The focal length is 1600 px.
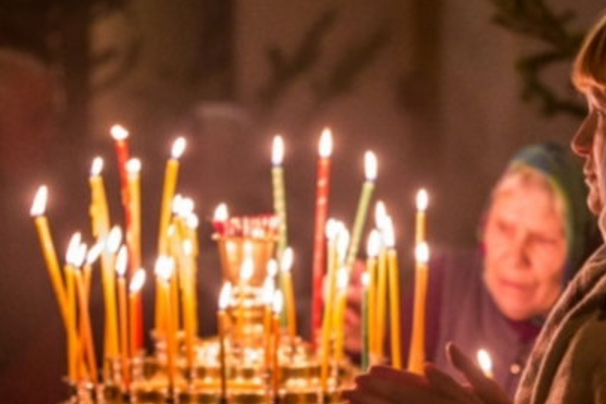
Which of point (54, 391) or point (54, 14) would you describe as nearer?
point (54, 391)

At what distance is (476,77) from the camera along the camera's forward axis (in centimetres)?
737

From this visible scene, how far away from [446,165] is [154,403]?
524 cm

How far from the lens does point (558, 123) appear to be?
5548mm

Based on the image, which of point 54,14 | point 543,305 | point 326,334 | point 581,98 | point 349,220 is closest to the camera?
point 326,334

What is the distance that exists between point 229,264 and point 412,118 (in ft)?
20.3

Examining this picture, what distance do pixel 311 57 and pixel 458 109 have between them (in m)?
0.82

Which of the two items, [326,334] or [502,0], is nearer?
[326,334]

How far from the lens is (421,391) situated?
2.15m

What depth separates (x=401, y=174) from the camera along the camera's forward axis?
28.0 feet

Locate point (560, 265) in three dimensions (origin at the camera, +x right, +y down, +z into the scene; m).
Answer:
(0.58, 0.14, 3.58)

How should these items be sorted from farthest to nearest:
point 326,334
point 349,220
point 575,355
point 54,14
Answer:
point 54,14
point 349,220
point 326,334
point 575,355

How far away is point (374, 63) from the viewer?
30.0ft

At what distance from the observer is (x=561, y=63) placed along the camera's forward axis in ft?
17.2

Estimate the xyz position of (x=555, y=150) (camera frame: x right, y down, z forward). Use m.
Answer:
(0.58, -0.12, 3.66)

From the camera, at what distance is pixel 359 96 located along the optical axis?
30.1 feet

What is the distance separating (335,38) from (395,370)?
7.30 meters

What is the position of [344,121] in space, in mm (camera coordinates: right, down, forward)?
(240, -457, 9124)

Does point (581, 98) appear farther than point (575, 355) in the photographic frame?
Yes

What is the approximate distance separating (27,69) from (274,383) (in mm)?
2829

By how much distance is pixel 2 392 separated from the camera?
390cm

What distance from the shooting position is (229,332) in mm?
2771

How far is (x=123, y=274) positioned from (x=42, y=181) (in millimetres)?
2554
